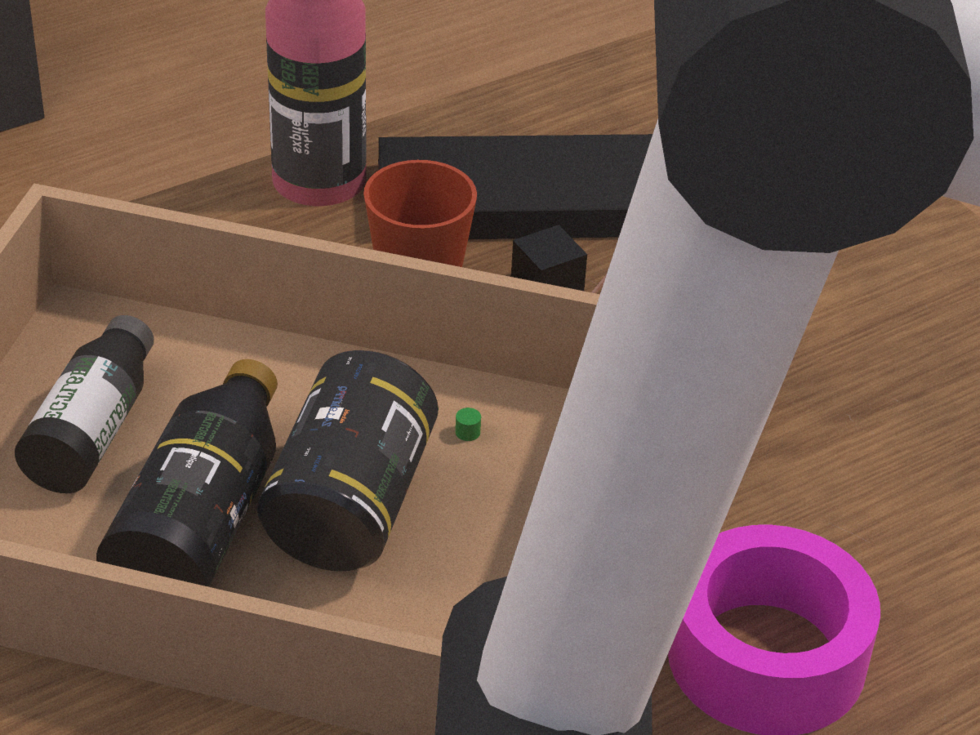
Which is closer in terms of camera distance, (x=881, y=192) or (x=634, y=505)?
(x=881, y=192)

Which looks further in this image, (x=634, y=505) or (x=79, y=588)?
(x=79, y=588)

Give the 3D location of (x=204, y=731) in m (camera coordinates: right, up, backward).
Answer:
(-0.150, -0.191, -1.070)

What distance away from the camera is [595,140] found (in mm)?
1438

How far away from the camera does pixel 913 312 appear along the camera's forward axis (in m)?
1.35

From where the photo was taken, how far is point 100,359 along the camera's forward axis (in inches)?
47.68

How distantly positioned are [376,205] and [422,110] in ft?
0.68

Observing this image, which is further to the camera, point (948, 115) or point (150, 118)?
point (150, 118)

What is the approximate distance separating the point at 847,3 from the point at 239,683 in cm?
61.3

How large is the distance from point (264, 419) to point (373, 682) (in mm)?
196

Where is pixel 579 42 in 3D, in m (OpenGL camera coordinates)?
(0.120, 0.438, -2.744)

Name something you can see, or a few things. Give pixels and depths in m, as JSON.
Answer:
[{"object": "cap", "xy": [468, 424], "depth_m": 1.228}]

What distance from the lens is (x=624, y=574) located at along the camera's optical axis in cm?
75.7

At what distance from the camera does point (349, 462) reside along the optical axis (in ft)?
3.65

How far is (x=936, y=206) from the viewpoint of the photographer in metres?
1.44

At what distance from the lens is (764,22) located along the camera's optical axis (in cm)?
58.0

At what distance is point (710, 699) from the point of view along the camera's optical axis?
108.2cm

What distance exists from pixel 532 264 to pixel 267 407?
20.0 centimetres
